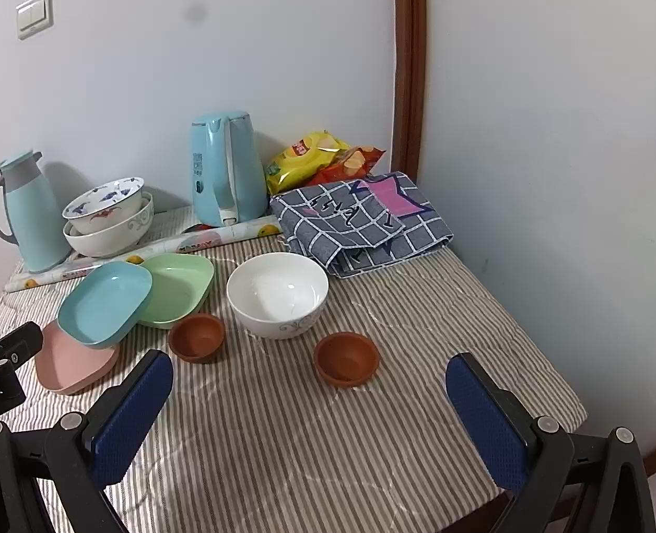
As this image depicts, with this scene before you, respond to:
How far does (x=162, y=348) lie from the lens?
1.199ft

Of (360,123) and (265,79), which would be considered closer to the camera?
(265,79)

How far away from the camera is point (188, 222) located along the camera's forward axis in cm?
60.3

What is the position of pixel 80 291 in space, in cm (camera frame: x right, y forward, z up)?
(-35.8, 36.7, -3.8)

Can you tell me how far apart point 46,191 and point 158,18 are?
40.5cm

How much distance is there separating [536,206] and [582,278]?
5.63 inches

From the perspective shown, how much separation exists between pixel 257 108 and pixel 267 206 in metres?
0.216

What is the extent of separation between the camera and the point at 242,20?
1.577 ft

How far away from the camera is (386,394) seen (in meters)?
0.331

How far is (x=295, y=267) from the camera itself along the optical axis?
423 millimetres

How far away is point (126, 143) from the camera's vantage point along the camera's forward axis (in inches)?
21.05

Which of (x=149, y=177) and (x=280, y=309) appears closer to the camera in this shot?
(x=280, y=309)

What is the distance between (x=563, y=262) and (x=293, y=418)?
1.502 feet

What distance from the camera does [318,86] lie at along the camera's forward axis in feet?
2.037

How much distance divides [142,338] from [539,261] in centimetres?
62.9

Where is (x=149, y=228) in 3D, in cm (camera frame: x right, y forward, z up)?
(-36.4, 58.5, 7.8)

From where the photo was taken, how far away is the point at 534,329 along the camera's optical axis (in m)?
0.502

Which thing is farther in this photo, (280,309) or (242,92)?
(242,92)

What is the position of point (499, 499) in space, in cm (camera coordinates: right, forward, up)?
(17.7, 22.6, -23.5)

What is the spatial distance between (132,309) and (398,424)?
0.349 metres

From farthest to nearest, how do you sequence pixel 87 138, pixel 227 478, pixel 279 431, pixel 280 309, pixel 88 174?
1. pixel 88 174
2. pixel 87 138
3. pixel 280 309
4. pixel 279 431
5. pixel 227 478

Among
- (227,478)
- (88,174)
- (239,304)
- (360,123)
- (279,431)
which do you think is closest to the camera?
(227,478)

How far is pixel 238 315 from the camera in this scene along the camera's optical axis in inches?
13.72
